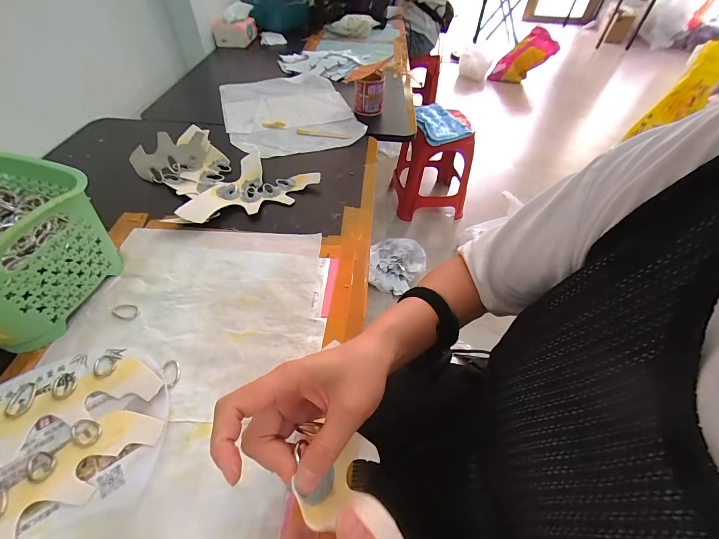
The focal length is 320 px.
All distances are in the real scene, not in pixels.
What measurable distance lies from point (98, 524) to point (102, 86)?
970mm

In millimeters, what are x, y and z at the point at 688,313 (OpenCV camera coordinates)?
(174, 23, 169)

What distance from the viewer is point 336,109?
29.25 inches

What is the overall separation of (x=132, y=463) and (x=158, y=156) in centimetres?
45.5

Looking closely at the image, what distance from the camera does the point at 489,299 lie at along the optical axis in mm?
351

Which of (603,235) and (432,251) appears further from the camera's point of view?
(432,251)

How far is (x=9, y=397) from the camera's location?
302 mm

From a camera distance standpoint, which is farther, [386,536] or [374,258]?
[374,258]

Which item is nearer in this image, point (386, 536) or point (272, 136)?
point (386, 536)

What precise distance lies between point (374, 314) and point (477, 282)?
97.5cm

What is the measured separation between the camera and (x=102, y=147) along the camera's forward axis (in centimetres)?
61.6

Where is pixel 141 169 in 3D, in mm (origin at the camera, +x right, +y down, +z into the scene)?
(-369, -169, 539)

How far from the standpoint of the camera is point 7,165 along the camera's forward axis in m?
0.371

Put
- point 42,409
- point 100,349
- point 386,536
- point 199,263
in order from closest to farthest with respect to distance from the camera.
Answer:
point 386,536 → point 42,409 → point 100,349 → point 199,263

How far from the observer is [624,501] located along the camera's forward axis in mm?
167

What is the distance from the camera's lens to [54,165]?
1.151 feet

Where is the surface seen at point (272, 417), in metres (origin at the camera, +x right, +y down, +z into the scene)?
(-0.059, 0.101, 0.217)

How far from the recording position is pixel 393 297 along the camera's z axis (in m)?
1.338

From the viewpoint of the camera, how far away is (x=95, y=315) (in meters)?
0.364

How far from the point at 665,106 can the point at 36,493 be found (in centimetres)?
295.4

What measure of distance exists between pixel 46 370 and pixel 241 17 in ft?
3.911

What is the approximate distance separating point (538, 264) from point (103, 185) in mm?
729

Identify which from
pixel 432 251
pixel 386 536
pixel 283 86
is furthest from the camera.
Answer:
pixel 432 251
